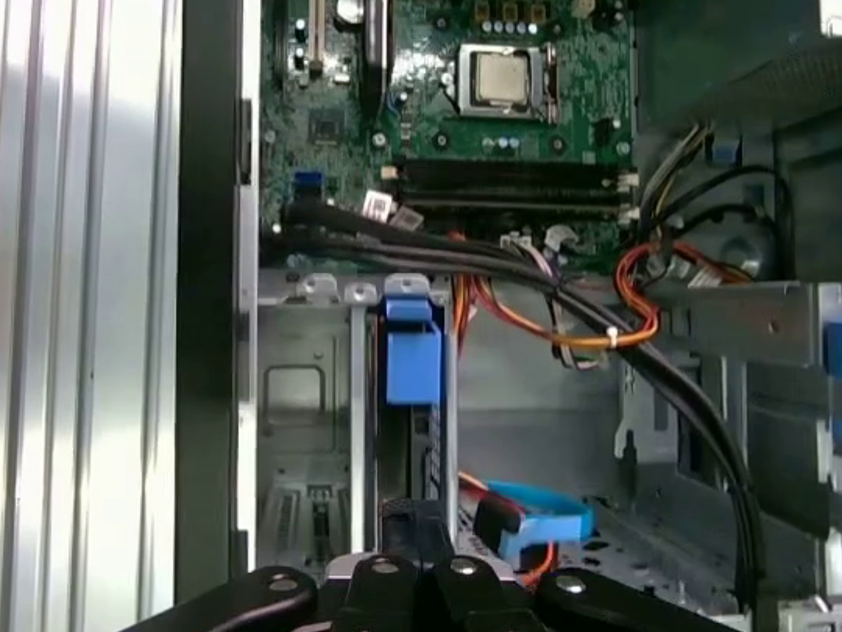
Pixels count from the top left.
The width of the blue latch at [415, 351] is 2.1 centimetres.
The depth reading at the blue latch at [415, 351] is 23.3 centimetres.
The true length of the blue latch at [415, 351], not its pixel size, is 4.0 centimetres.
